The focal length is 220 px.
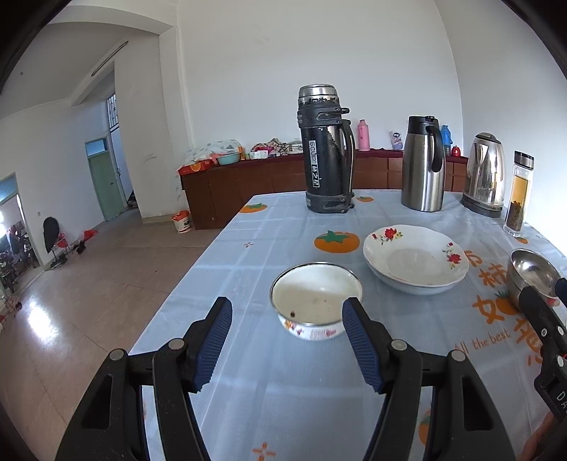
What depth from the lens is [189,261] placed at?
2.035 meters

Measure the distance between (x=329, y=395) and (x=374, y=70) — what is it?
277.9 cm

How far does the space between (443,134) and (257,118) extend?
7.342 ft

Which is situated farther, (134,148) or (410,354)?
(134,148)

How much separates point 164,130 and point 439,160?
3.330 metres

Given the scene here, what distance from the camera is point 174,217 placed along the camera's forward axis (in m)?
2.714

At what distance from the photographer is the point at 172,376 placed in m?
0.055

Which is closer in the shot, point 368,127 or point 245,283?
point 245,283

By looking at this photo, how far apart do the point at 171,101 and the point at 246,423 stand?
3.382 metres

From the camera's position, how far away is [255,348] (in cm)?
22.7

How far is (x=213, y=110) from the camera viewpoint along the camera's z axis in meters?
2.312

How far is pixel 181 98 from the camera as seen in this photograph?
2206 millimetres

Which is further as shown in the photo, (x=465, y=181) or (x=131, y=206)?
(x=131, y=206)

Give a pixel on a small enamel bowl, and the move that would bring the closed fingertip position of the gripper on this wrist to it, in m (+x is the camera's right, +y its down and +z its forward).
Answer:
[316,301], offset (0.041, 0.040, 0.149)

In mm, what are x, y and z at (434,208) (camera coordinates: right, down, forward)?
(400, -96, 480)

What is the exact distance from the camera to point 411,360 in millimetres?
62

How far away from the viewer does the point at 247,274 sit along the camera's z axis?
0.356 meters

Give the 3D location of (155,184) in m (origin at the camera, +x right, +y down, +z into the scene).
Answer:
(-2.123, -0.974, 2.985)
